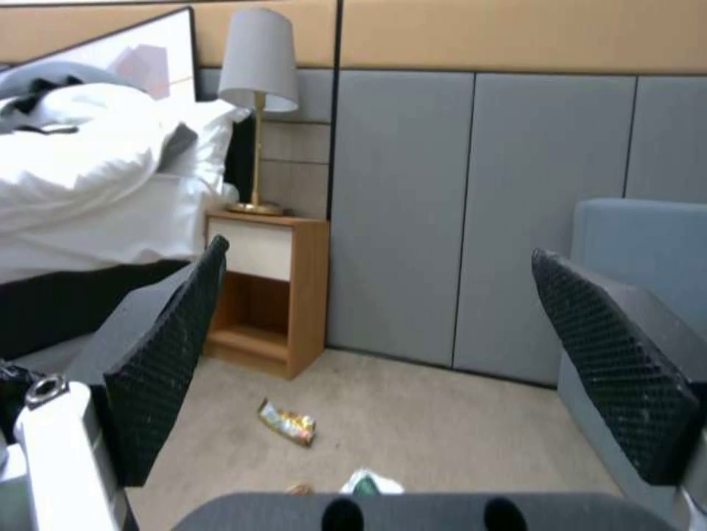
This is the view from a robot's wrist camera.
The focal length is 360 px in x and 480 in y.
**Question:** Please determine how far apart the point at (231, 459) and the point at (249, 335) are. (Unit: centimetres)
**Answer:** 56 cm.

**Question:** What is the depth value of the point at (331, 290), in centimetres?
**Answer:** 152 cm.

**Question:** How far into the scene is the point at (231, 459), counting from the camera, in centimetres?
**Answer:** 85 cm.

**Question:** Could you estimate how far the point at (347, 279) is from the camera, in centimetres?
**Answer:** 150 cm.

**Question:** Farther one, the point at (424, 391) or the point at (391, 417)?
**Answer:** The point at (424, 391).

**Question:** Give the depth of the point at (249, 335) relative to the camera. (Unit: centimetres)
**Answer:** 138 cm.

